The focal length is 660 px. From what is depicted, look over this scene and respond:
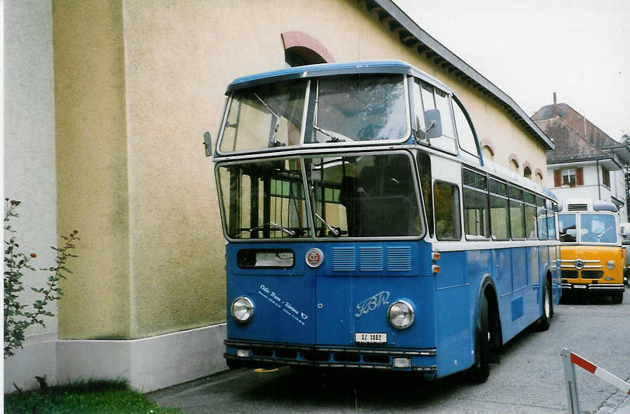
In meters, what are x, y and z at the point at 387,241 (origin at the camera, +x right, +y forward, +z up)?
(0.69, 6.32, -0.33)

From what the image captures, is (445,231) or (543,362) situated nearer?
(445,231)

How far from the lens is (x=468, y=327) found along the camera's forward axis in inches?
280

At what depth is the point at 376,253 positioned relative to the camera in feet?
20.8

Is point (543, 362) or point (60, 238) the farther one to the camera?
point (543, 362)

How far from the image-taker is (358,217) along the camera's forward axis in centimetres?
641

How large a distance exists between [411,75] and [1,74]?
3.85 meters

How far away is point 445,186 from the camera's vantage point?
6715mm

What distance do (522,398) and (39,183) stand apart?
572 centimetres

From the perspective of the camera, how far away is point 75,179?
295 inches

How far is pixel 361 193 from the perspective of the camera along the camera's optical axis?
6.40 m

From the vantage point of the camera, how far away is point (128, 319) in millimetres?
7273

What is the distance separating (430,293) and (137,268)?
3.31m

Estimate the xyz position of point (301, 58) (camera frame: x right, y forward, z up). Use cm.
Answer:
(-24, 1205, 270)

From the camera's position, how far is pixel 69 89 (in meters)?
7.63

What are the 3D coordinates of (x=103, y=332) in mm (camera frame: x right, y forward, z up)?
(-2338, 7344, -1389)

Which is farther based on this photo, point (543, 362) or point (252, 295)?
point (543, 362)

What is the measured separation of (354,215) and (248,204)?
3.93 ft

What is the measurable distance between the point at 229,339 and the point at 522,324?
17.6ft

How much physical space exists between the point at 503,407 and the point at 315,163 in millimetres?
3042

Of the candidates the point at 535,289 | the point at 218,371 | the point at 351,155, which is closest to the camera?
the point at 351,155

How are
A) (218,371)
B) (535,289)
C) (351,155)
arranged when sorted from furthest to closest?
1. (535,289)
2. (218,371)
3. (351,155)

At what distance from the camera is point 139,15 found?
774cm
